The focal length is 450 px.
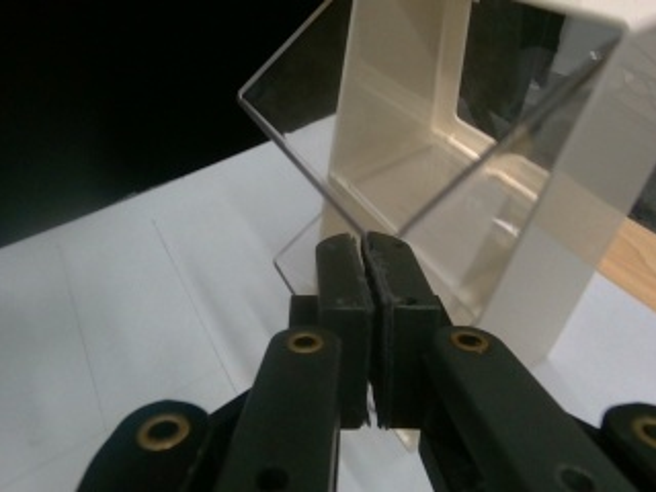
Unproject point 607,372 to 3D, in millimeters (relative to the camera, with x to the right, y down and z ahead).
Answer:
(197, 89, 316)

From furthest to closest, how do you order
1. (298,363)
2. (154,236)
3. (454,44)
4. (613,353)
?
(154,236)
(613,353)
(454,44)
(298,363)

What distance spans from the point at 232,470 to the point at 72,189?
4.301 feet

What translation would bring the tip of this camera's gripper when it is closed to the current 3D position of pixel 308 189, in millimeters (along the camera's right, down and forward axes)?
(-27, -67, 364)

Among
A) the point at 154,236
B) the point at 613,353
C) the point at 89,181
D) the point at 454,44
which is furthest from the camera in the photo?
the point at 89,181

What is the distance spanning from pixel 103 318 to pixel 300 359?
0.368 metres

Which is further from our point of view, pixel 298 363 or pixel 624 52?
pixel 624 52

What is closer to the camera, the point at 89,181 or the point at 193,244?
the point at 193,244

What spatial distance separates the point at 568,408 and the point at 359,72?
257mm

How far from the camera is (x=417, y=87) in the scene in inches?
10.99

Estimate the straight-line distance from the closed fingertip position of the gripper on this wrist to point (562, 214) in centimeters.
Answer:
11.1

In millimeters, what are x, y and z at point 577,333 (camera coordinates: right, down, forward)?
(187, 66, 337)

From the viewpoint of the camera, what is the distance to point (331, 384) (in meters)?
0.063

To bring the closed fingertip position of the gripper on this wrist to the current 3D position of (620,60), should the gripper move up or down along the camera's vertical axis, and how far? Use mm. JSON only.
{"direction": "up", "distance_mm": 61}

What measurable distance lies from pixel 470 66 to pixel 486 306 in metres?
0.149

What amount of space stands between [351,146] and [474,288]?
120mm

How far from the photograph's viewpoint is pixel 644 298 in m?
0.377

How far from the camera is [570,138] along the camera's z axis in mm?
146

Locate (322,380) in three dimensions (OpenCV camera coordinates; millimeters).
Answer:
(-1, 19, 64)

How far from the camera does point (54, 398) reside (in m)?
0.333

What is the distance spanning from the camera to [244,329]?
1.193 feet

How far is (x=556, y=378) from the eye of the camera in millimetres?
315

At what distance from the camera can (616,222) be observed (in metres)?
0.221

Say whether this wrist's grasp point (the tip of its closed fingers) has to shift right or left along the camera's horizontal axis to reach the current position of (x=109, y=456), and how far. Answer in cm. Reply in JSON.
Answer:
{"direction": "left", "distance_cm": 3.2}

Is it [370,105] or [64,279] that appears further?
[64,279]

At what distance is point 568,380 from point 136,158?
1.193m

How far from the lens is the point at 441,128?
301 millimetres
